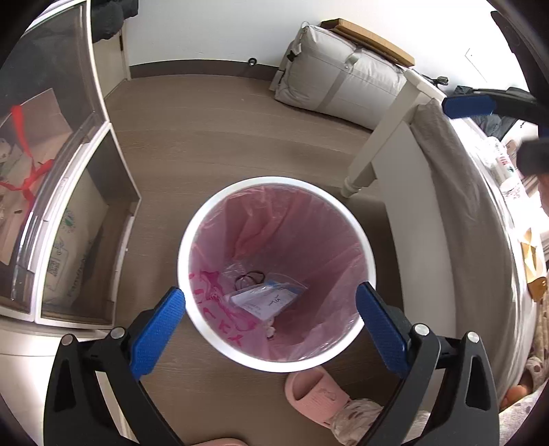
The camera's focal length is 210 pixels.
how far point [152, 236] from point [256, 330]
[A] 727 mm
[B] 390 mm
[C] 1358 mm
=> [B]
Tell me if point [261, 55] is nearer to the camera than 600 mm.
[A] Yes
[B] No
=> [B]
What's the depth to point [338, 77]?
[A] 332 mm
[B] 629 mm
=> [B]
Estimate the camera's range to point [256, 330].
[A] 192 mm
[B] 288 mm
[C] 432 mm
=> [B]
How far is it from point [445, 269] over to point [338, 77]?
[A] 1337 mm
[B] 2354 mm
[C] 759 mm
[D] 431 mm
=> [C]
